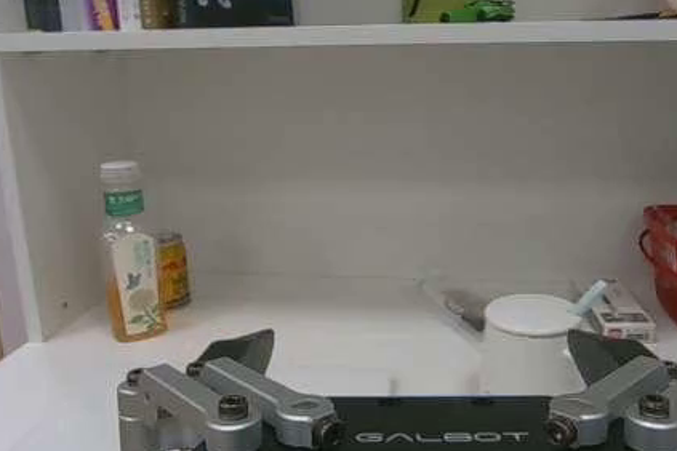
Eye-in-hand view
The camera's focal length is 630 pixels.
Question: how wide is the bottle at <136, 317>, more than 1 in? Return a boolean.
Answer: true

